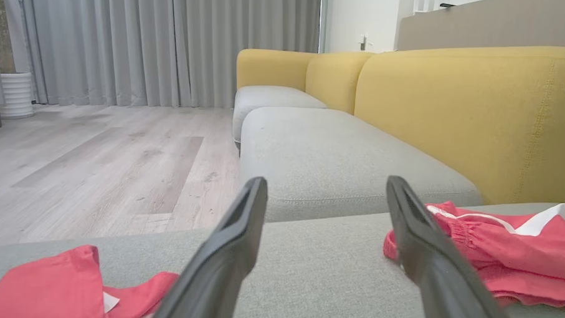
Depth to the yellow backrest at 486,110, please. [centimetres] Relative to the camera, the yellow backrest at 486,110 sits at a depth of 71.8 cm.
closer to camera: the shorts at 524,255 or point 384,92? Comparing how far the shorts at 524,255 and point 384,92 are from the camera, the nearer is the shorts at 524,255.
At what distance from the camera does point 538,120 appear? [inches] From the viewpoint of this photo, point 538,120 is 23.4 in away.
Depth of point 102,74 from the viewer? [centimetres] The camera is separated from point 102,74 by 334.5 cm.
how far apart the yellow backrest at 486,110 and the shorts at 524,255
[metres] The vector from the yellow backrest at 486,110 to the shorts at 524,255 has a length of 0.590 m.
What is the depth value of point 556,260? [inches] Point 556,260 appears at a camera distance of 10.1 in.
